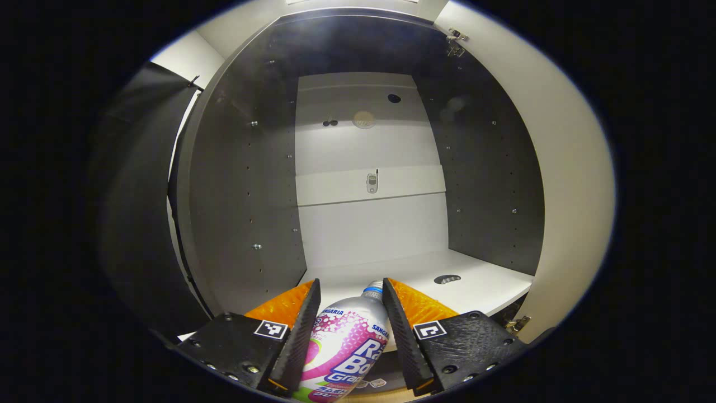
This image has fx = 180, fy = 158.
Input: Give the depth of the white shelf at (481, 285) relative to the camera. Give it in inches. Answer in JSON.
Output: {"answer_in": 7.2}
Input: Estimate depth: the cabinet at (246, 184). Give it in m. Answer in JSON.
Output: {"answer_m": 0.174}
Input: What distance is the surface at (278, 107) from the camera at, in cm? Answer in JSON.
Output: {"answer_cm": 27.3}
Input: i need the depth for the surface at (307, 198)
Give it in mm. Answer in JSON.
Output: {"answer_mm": 396}
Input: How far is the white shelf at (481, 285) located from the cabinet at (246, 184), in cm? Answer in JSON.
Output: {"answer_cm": 33.9}
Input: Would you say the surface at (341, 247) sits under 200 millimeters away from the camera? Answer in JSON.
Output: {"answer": false}
